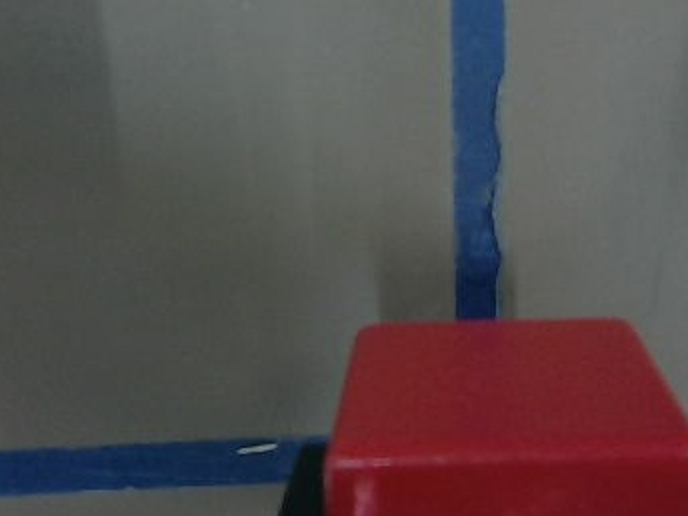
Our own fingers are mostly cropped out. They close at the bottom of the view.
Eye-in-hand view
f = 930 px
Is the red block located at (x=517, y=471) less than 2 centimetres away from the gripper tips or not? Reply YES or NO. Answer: NO
